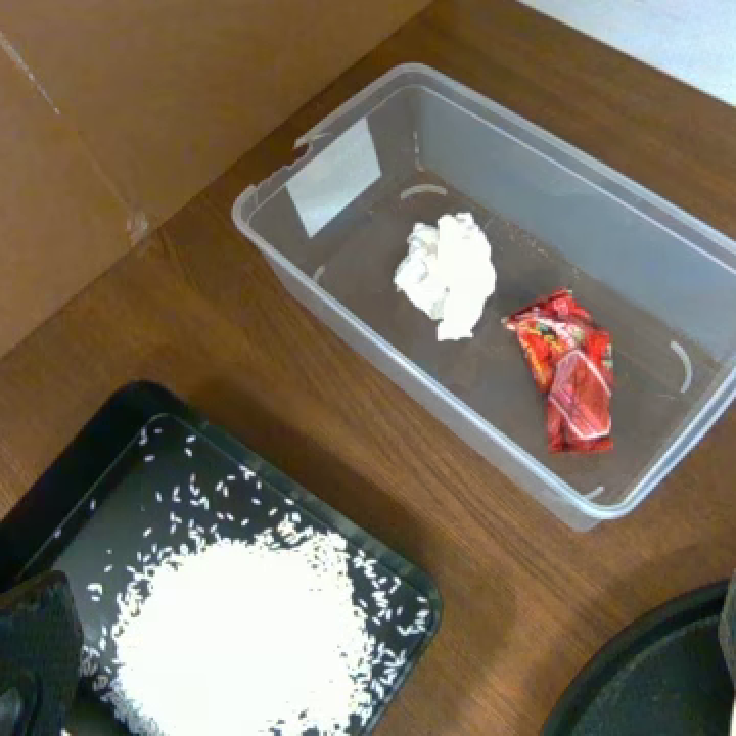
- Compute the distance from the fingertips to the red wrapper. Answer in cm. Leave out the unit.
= 37.3
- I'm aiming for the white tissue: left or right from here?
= right
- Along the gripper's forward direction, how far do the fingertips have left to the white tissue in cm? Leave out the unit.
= 38.9
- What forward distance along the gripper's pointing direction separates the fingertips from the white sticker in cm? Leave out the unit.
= 44.5
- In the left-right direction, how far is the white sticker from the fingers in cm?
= left 5.0
